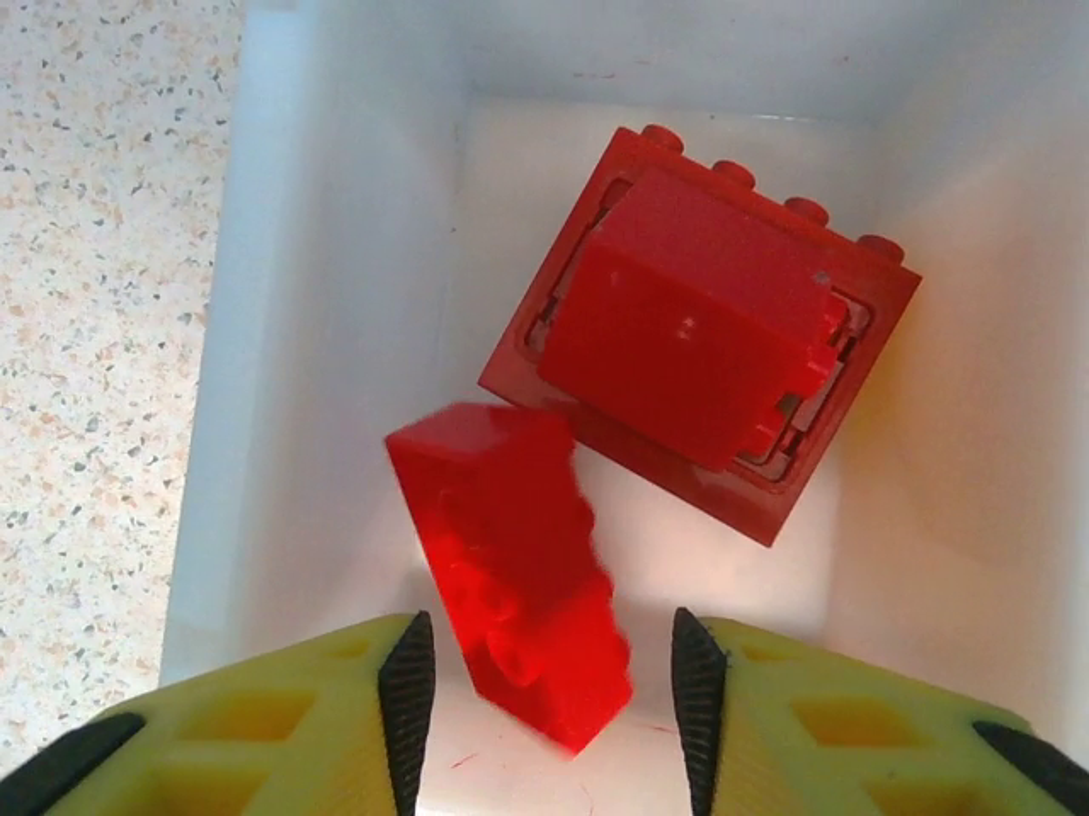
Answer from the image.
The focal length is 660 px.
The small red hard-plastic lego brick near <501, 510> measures 2.8 centimeters across.
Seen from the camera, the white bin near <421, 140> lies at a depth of 13.1 centimeters.
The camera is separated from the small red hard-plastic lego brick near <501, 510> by 11.1 centimeters.
